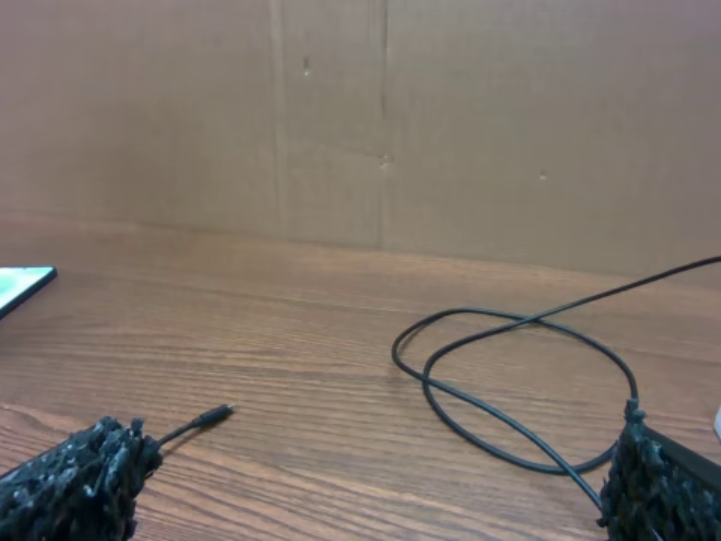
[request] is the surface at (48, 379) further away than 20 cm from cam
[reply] Yes.
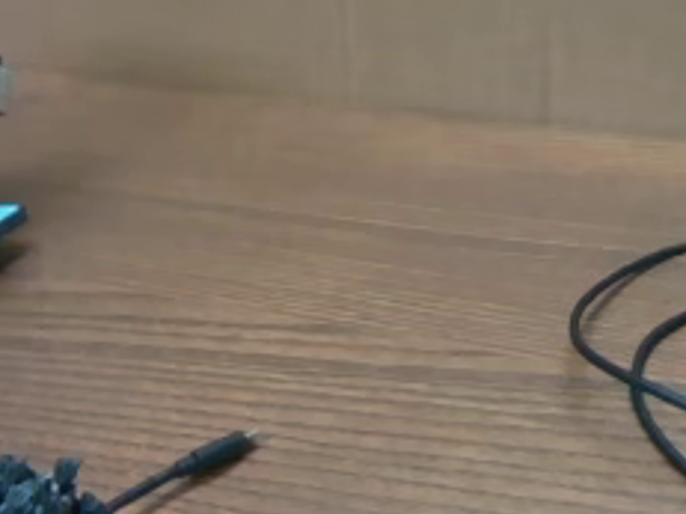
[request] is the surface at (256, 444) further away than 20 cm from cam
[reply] Yes.
